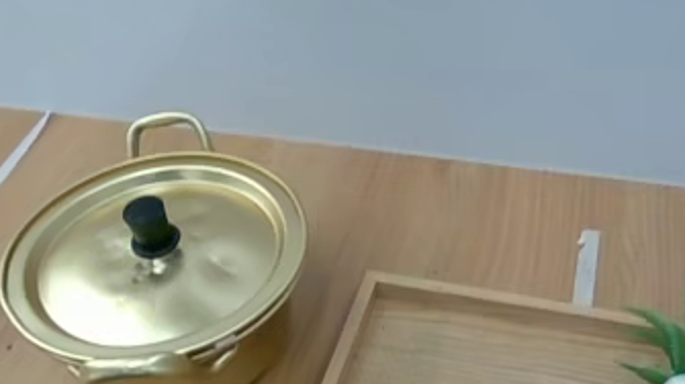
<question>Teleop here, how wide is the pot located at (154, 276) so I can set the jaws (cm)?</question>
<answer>16.1</answer>
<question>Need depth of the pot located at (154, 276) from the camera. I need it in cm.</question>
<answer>41.9</answer>
